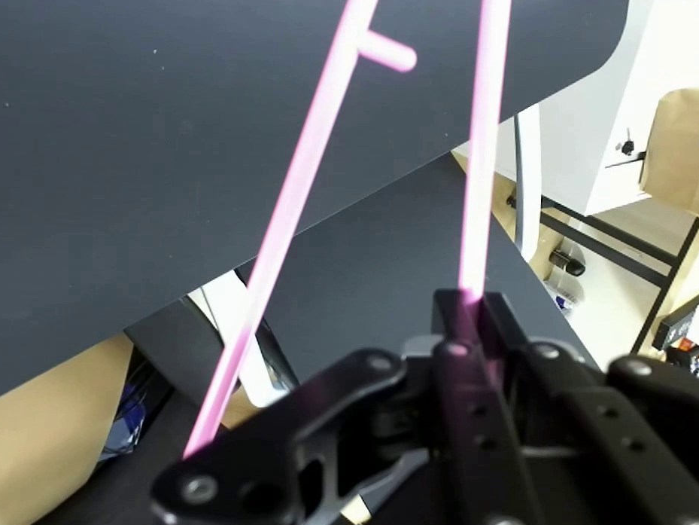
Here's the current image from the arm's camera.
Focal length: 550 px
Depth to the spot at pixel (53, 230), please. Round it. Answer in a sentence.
Along the camera's viewing axis, the spot at pixel (53, 230) is 0.45 meters out.
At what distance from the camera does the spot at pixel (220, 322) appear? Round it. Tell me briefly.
The depth of the spot at pixel (220, 322) is 0.70 meters.
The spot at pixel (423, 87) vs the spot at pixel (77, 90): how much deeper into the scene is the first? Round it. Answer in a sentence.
Measured from the camera, the spot at pixel (423, 87) sits behind the spot at pixel (77, 90) by 0.16 meters.
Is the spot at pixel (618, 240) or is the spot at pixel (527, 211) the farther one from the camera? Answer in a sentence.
Between the spot at pixel (618, 240) and the spot at pixel (527, 211), the one lying at greater depth is the spot at pixel (618, 240).
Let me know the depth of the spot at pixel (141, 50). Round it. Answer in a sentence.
The photo places the spot at pixel (141, 50) at a depth of 0.42 meters.
